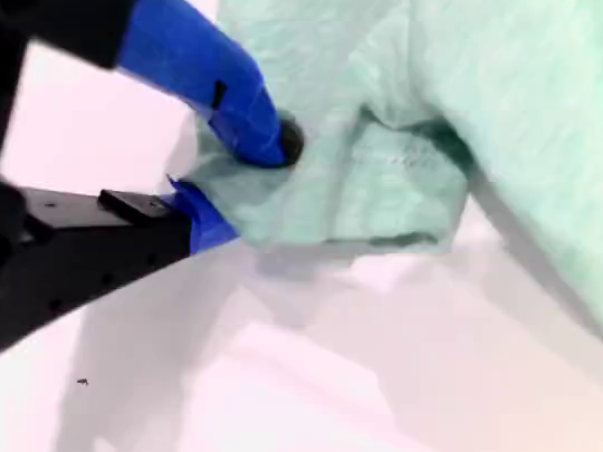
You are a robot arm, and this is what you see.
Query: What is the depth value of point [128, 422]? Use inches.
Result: 6.3
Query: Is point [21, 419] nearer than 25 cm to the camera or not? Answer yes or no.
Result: yes
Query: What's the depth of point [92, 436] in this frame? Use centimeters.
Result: 17.0
